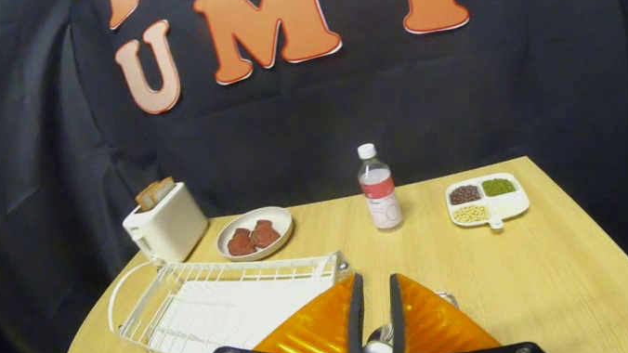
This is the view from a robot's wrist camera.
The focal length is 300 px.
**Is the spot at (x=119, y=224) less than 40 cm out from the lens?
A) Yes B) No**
B

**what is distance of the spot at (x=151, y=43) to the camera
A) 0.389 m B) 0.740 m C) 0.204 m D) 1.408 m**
B

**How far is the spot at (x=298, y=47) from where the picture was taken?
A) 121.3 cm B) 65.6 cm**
B

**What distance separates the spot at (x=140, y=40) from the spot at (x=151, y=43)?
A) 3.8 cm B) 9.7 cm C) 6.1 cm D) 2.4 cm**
C

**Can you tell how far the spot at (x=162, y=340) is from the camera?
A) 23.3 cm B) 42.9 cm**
B

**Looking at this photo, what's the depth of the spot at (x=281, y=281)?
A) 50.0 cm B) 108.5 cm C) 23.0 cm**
A

